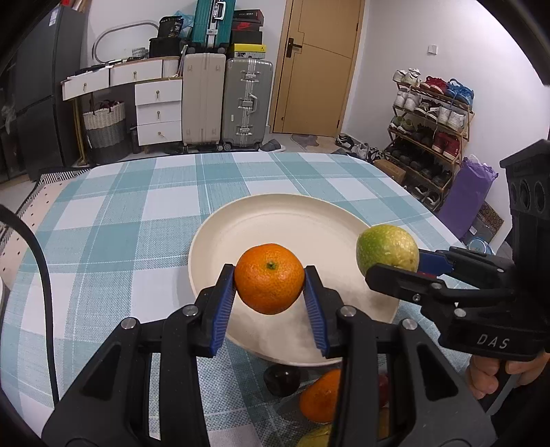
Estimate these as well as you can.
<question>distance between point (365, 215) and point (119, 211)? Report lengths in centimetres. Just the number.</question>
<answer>42.4</answer>
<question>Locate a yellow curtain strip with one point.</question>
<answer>not found</answer>
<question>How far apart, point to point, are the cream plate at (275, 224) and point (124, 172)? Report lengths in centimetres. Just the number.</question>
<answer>33.7</answer>
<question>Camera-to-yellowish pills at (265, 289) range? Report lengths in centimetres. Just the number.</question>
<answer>not in view</answer>
